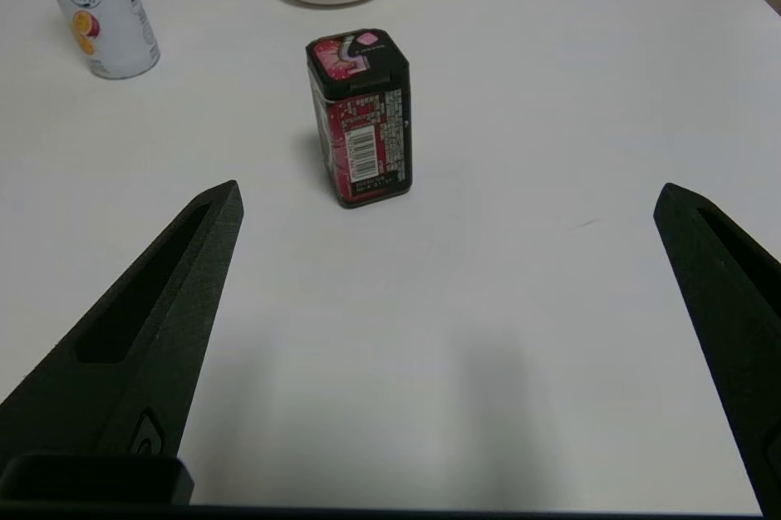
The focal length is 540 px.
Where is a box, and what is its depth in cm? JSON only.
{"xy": [357, 64], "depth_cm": 24.8}
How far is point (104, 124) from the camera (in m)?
0.360
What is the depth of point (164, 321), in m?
0.086
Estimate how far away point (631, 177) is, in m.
0.319
